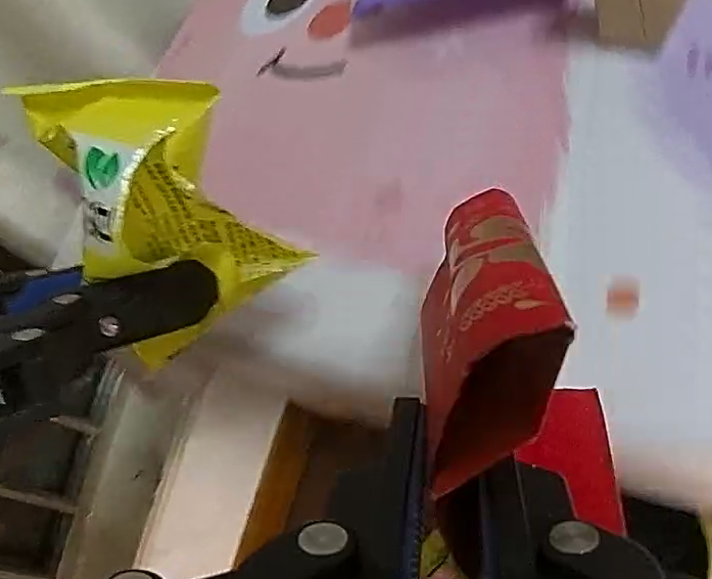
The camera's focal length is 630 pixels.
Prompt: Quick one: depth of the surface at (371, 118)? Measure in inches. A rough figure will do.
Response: about 12 inches

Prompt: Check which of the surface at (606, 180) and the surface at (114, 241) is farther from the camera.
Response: the surface at (606, 180)

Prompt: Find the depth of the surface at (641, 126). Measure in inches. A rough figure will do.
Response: about 9 inches

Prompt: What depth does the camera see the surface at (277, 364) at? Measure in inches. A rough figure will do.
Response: about 11 inches

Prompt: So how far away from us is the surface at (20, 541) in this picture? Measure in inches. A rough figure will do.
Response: about 27 inches

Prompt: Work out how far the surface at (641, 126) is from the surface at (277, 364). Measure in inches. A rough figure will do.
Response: about 7 inches

